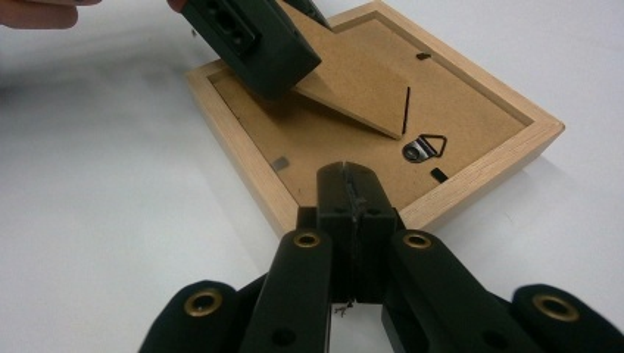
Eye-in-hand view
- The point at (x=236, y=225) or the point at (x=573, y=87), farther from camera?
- the point at (x=573, y=87)
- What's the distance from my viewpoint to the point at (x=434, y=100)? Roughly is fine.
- 0.14 meters
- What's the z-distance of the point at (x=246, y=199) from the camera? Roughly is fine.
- 0.15 meters
